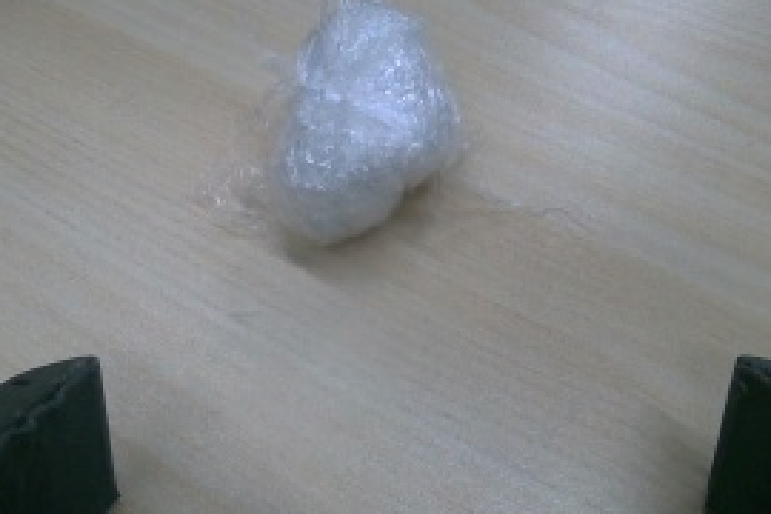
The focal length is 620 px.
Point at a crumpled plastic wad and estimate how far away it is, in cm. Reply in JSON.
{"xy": [358, 121], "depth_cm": 10.9}
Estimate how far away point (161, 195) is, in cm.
12.8
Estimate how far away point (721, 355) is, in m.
0.11
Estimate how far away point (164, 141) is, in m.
0.13
